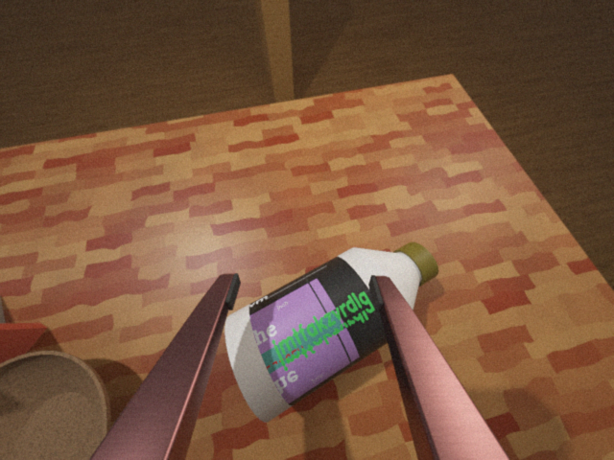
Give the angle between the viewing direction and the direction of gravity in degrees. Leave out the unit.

22

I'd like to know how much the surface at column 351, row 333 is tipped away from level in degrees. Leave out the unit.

24

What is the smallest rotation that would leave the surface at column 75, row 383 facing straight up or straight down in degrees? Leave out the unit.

33

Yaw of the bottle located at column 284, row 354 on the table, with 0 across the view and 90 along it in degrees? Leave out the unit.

29

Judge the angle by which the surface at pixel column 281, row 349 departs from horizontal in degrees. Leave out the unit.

2

